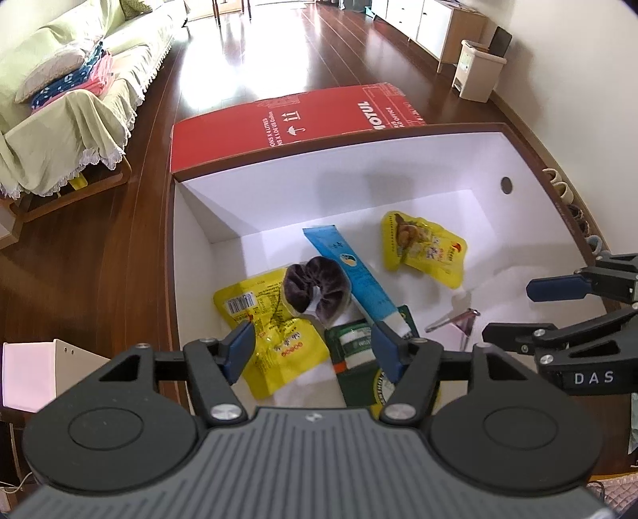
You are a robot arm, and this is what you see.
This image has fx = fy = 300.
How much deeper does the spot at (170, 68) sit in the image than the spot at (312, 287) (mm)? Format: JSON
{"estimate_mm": 1602}

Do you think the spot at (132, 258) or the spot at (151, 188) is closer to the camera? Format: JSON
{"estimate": "spot at (132, 258)"}

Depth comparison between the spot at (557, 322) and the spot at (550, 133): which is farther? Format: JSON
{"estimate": "spot at (550, 133)"}

